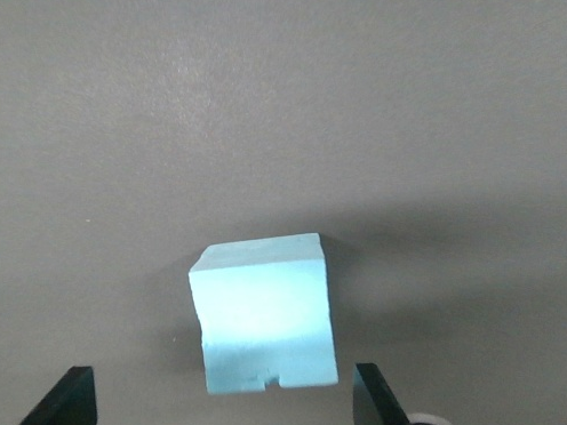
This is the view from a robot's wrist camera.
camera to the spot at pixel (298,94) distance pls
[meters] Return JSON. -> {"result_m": 0.245}
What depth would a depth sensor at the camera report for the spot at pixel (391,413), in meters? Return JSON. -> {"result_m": 0.118}
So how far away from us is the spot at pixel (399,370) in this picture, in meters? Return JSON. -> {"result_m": 0.263}
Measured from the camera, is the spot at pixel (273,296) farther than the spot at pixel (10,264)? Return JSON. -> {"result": false}
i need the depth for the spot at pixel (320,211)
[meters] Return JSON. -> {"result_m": 0.252}
